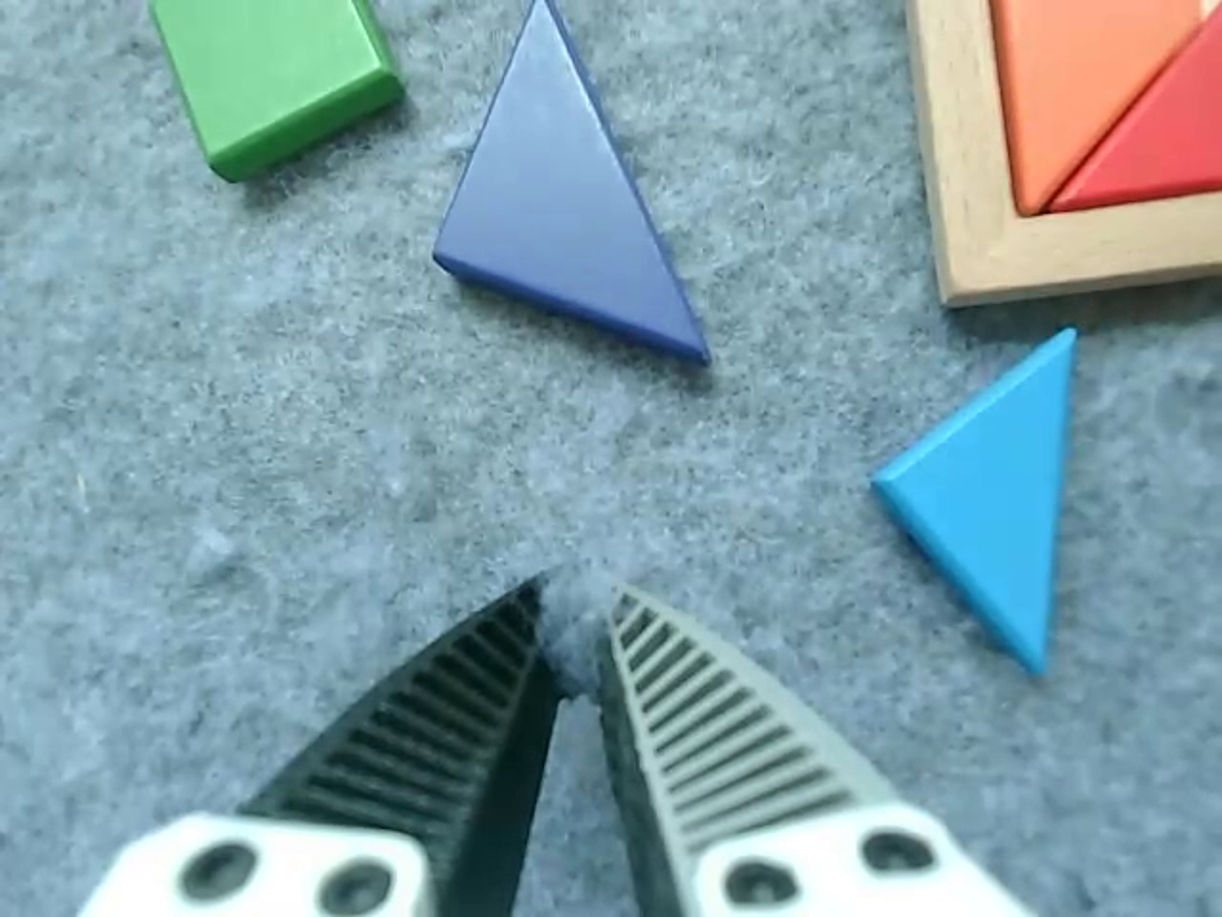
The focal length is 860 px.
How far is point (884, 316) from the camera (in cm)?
13.0
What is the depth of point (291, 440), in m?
0.145
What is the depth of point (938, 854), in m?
0.074
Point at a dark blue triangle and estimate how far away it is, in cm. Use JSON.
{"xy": [566, 201], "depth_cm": 13.1}
